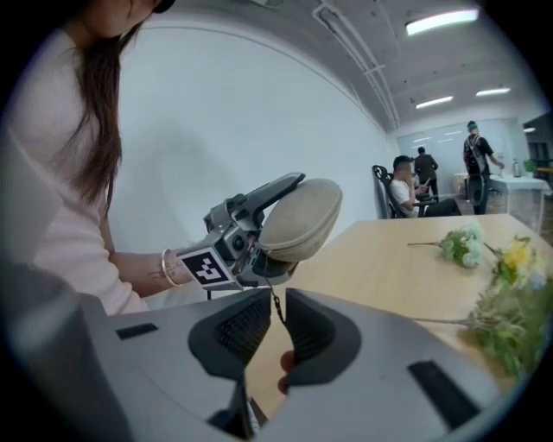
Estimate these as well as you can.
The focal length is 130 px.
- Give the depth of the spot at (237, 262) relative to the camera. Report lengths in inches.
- 5.5 in.
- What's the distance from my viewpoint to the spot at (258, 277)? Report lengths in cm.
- 14.2 cm.
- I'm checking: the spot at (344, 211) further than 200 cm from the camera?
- No.
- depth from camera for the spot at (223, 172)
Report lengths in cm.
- 37.9 cm.
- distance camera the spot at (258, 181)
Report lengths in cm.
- 44.9 cm.
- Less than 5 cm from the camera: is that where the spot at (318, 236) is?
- No.
